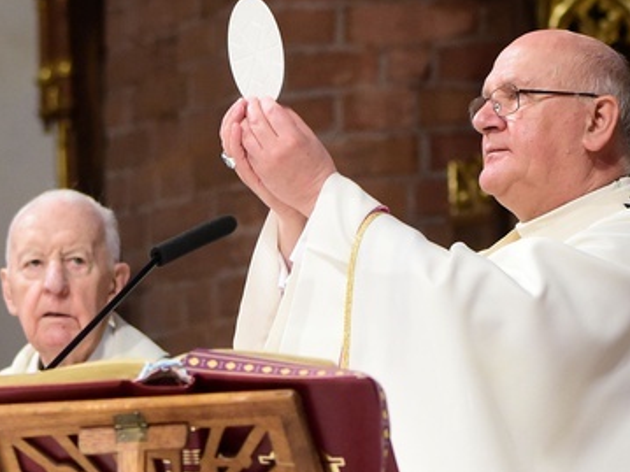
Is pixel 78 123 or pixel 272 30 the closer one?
pixel 272 30

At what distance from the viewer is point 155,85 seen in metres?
12.8

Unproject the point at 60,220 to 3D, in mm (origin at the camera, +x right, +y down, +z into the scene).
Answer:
(-561, -35, 9830)

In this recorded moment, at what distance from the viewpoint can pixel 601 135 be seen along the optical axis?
25.5ft

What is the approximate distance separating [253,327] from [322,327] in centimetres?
75

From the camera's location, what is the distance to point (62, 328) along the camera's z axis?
9.66 m

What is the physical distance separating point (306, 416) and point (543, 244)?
260cm

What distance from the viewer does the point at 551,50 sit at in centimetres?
782

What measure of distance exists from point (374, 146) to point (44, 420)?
25.5ft

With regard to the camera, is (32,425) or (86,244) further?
(86,244)

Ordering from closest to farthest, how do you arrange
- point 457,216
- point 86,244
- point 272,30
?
1. point 272,30
2. point 86,244
3. point 457,216

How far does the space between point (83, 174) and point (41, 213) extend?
11.9 feet

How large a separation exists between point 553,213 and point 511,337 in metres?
1.03

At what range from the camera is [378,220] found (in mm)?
6777

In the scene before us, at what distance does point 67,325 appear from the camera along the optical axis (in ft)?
31.7

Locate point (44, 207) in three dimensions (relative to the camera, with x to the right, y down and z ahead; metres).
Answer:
(-0.60, -0.06, 9.89)

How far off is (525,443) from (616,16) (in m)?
5.40

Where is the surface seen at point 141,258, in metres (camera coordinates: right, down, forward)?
(-0.50, 0.07, 12.88)

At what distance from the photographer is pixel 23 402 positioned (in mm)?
4417

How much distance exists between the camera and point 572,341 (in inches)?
268

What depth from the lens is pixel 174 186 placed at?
41.3 ft

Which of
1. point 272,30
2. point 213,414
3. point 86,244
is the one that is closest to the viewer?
point 213,414

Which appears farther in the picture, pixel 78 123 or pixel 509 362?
pixel 78 123
